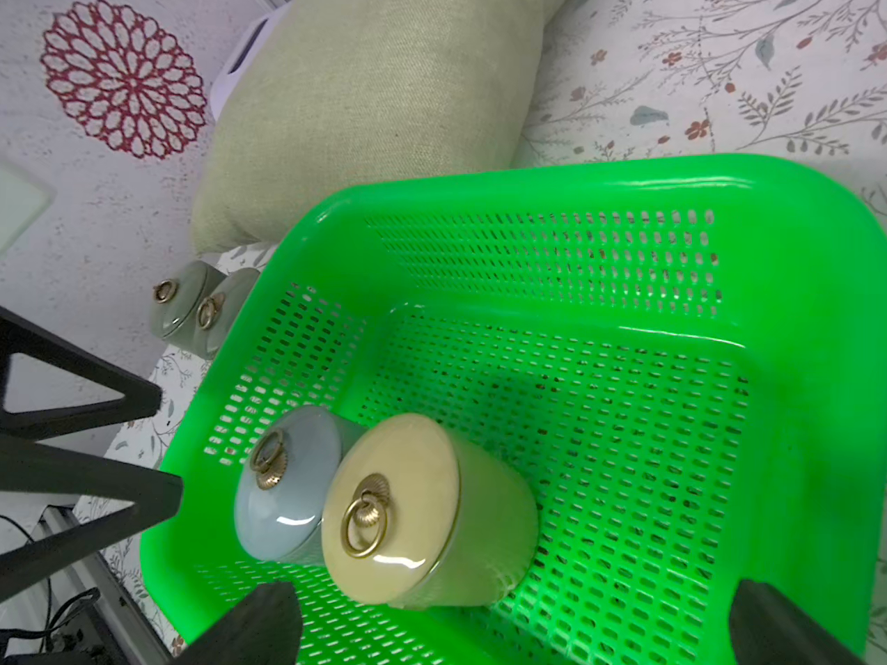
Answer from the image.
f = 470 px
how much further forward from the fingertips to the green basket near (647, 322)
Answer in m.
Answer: 0.196 m
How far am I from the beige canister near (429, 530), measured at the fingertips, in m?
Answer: 0.106 m
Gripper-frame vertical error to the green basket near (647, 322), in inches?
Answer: 1.0 in down
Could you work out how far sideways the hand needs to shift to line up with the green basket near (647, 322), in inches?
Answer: 3.1 in to the right
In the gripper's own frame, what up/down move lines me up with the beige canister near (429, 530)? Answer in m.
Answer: 0.061 m down
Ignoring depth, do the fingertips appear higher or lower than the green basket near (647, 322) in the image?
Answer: lower
